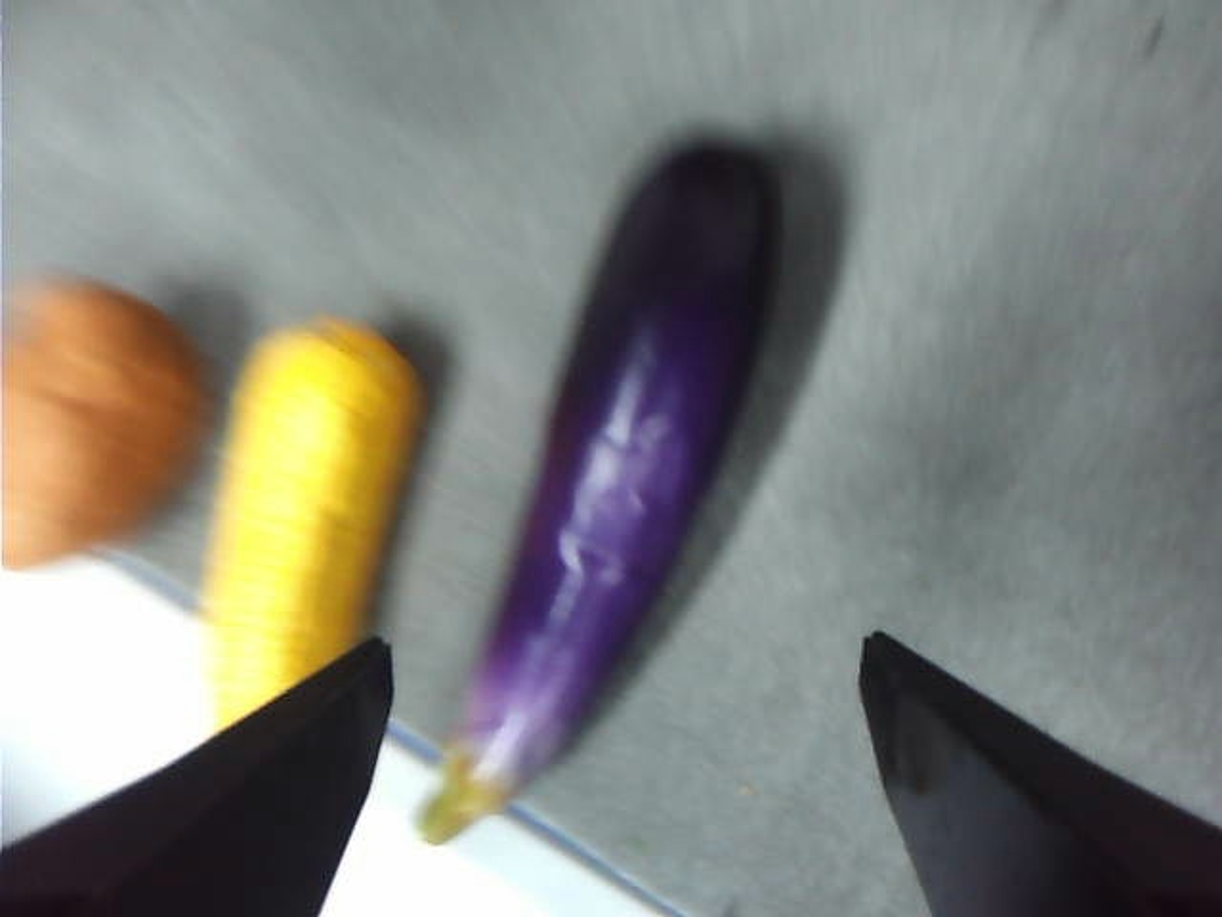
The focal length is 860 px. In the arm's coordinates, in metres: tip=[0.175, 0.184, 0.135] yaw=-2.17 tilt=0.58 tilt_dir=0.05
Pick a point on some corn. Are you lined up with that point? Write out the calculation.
Corn: pixel (308, 505)
Where the gripper would land: (785, 600)
Error right in the image ~ -0.124 m
Error up in the image ~ 0.024 m
Image right, in the arm's axes = (cos(yaw), sin(yaw)) = (cos(-2.17), sin(-2.17)) = (-0.564, -0.826)
Image up, in the arm's axes = (-sin(yaw), cos(yaw)) = (0.826, -0.564)
Move = error right * image right + error up * image up = -0.124 * (-0.564, -0.826) + 0.024 * (0.826, -0.564) = (0.090, 0.089) m
Goal = tip + move = (0.175, 0.184) + (0.090, 0.089) = (0.265, 0.273) m
Length of the move = sqrt(0.090**2 + 0.089**2) = 0.127 m
Lined up (within 0.02 m)? 0.127 >= 0.02, so no
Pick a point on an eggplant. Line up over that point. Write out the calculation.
Eggplant: pixel (631, 480)
Where the gripper would land: (785, 600)
Error right in the image ~ -0.029 m
Error up in the image ~ 0.031 m
Image right, in the arm's axes = (cos(yaw), sin(yaw)) = (cos(-2.17), sin(-2.17)) = (-0.564, -0.826)
Image up, in the arm's axes = (-sin(yaw), cos(yaw)) = (0.826, -0.564)
Move = error right * image right + error up * image up = -0.029 * (-0.564, -0.826) + 0.031 * (0.826, -0.564) = (0.042, 0.006) m
Goal = tip + move = (0.175, 0.184) + (0.042, 0.006) = (0.217, 0.190) m
Length of the move = sqrt(0.042**2 + 0.006**2) = 0.042 m
Already lined up (within 0.02 m)? 0.042 >= 0.02, so no
